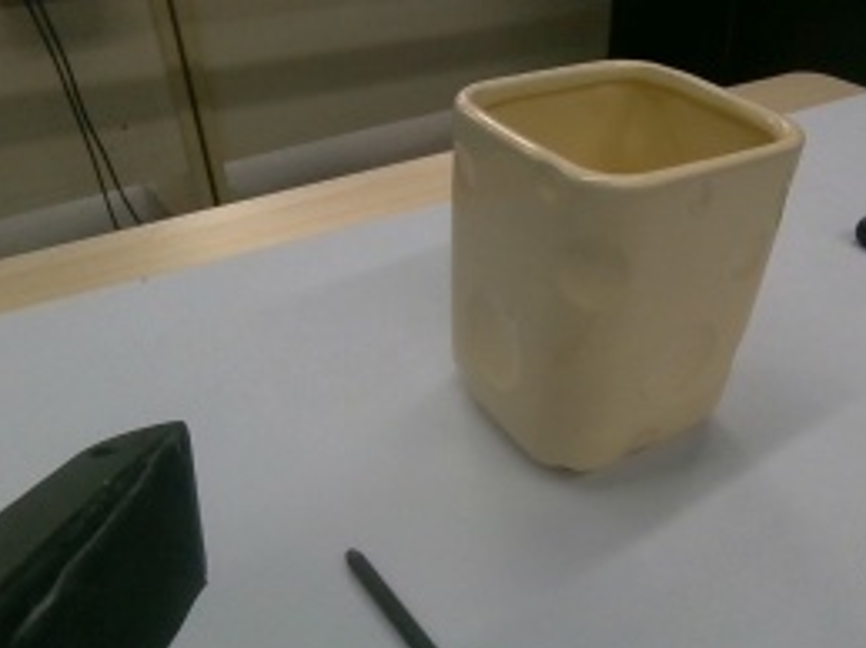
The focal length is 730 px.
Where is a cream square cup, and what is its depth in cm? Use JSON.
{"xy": [640, 325], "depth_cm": 20.3}
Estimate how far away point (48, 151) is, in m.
1.201
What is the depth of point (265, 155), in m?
1.448
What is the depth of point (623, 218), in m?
0.178
